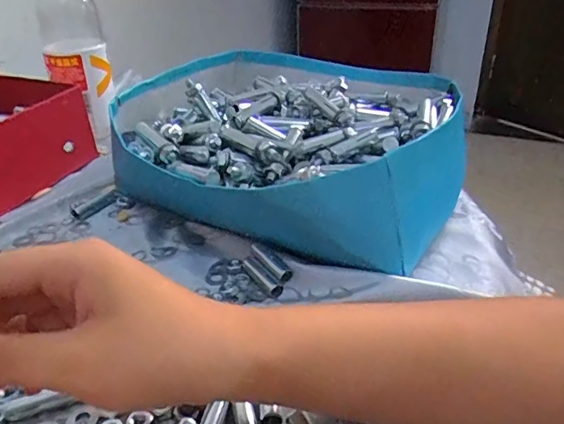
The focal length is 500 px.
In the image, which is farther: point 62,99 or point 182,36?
point 182,36

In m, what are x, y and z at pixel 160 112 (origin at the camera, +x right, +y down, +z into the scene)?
(-0.120, -0.099, 0.490)

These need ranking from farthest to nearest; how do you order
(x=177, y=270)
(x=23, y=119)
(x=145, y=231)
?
(x=23, y=119)
(x=145, y=231)
(x=177, y=270)

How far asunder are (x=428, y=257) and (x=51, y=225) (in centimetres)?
31.5

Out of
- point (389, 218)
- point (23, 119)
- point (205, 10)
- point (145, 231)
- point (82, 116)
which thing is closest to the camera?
point (389, 218)

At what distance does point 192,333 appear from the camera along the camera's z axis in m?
0.20

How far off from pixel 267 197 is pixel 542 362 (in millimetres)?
174

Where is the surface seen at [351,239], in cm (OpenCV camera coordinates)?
(4.6, 1.8, 32.9)

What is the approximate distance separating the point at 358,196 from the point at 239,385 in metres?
0.15

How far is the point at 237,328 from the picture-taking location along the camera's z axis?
0.677 feet

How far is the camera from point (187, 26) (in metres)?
1.60

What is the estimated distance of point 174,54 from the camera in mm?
1688

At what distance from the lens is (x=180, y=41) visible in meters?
1.64

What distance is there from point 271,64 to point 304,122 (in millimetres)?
191

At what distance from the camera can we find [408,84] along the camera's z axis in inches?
19.40

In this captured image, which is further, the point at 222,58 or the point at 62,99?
the point at 222,58

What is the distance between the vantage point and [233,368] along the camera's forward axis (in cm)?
19.6

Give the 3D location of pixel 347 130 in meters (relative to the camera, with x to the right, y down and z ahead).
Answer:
(0.048, -0.060, 0.364)

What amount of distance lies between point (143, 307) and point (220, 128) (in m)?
0.20

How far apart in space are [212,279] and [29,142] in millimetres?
239

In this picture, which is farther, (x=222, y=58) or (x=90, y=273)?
(x=222, y=58)

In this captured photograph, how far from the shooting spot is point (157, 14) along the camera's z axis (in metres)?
1.57

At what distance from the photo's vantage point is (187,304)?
20.4cm
